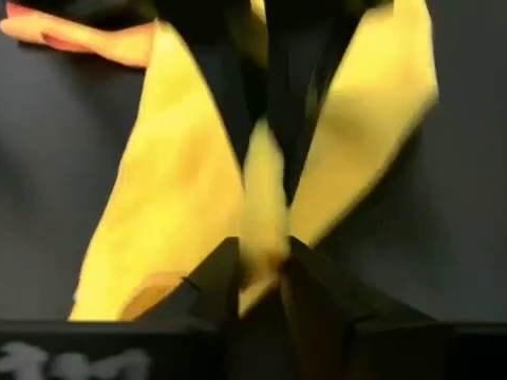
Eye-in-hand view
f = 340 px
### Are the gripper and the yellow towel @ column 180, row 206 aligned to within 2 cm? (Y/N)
N

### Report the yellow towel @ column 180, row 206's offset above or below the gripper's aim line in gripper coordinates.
down by 2.4 cm

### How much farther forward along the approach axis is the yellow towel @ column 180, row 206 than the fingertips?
9.3 cm

